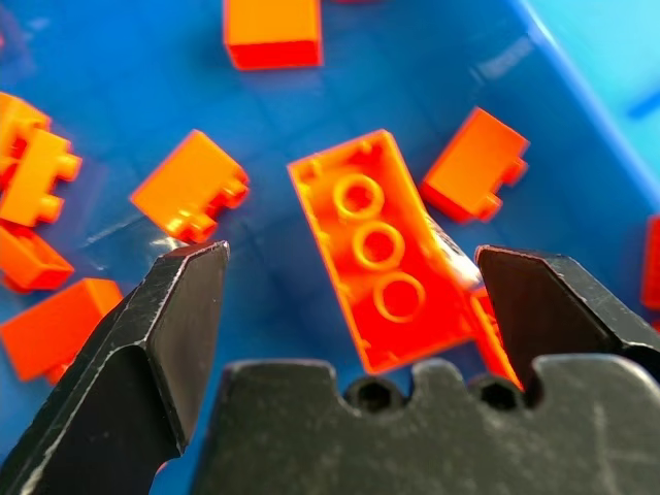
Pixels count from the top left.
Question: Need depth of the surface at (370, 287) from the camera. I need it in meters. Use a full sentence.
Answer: The camera is separated from the surface at (370, 287) by 0.112 meters.

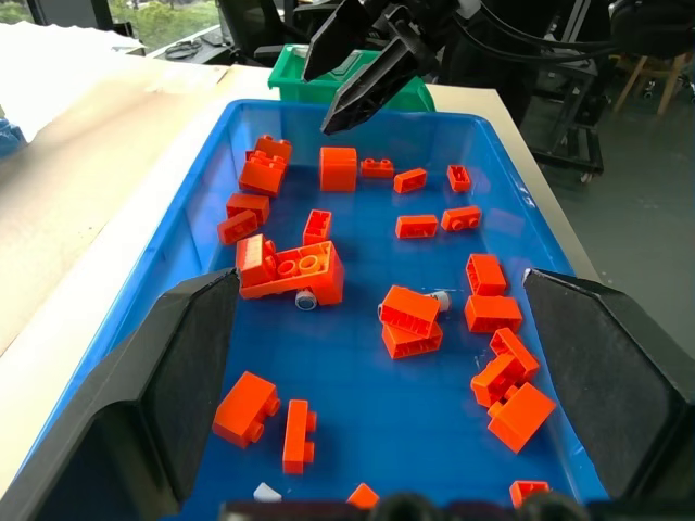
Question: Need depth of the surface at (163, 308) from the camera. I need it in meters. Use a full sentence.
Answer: The camera is separated from the surface at (163, 308) by 0.073 meters.

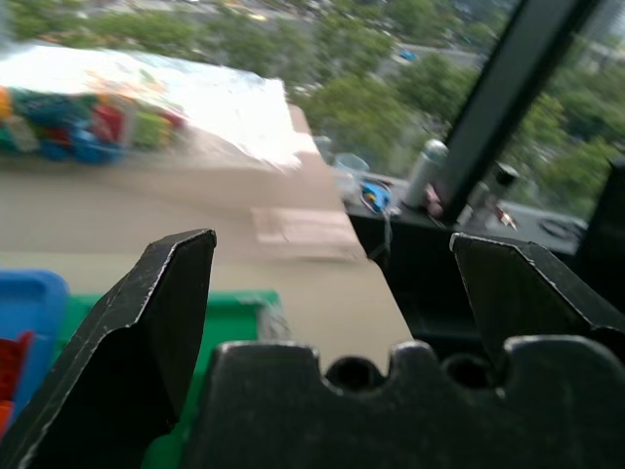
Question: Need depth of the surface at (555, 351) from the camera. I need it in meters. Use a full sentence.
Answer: The camera is separated from the surface at (555, 351) by 0.053 meters.

